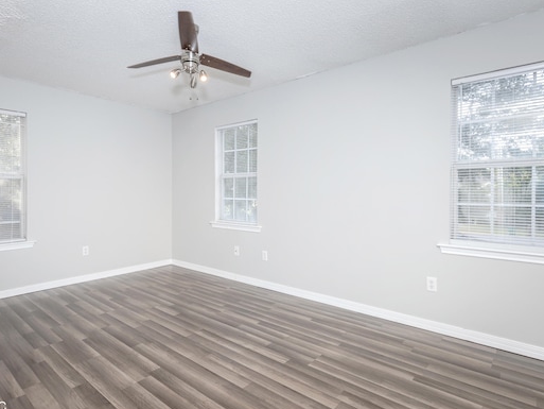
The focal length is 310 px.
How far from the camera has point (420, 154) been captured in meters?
3.05

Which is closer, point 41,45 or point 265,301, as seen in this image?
point 41,45

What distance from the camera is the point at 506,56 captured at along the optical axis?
264cm

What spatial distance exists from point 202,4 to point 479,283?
317 centimetres

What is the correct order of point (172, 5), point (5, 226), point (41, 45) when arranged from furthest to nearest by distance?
point (5, 226) → point (41, 45) → point (172, 5)

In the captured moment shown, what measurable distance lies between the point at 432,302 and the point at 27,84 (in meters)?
5.21

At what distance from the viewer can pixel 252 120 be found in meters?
4.36

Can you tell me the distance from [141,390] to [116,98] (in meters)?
4.00

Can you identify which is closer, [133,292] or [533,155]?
[533,155]

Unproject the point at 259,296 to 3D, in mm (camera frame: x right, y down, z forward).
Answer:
(-166, 1127, 3855)

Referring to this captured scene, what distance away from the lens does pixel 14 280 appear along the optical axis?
3716 millimetres

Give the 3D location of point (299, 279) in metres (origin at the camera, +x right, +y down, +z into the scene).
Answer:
(0.33, 0.92, 3.90)

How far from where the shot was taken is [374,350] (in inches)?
103

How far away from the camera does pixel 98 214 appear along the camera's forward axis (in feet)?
14.8

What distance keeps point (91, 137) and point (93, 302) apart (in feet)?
7.69

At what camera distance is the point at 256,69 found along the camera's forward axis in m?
3.53

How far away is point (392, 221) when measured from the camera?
3210 millimetres

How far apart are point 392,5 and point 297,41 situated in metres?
0.85

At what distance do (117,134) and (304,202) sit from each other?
10.2ft

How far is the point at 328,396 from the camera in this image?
6.54 ft

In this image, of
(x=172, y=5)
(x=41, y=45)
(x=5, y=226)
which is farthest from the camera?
(x=5, y=226)

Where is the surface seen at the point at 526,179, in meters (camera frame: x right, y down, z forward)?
(2.02, -0.21, 2.63)

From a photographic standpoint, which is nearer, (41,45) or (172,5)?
(172,5)
